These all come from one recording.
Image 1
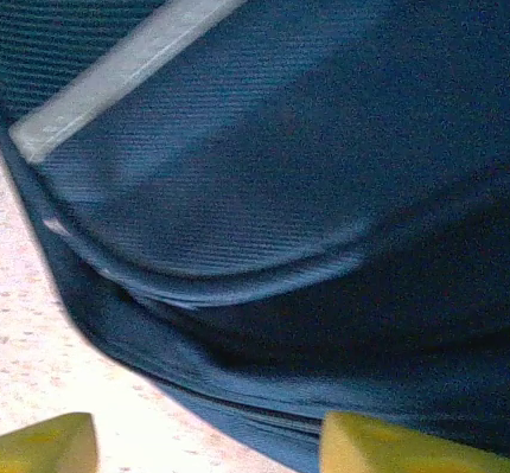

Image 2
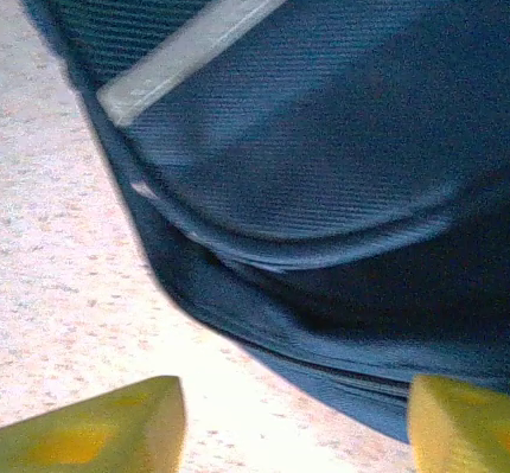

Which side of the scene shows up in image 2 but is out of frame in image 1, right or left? Left
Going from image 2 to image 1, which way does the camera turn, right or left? Right
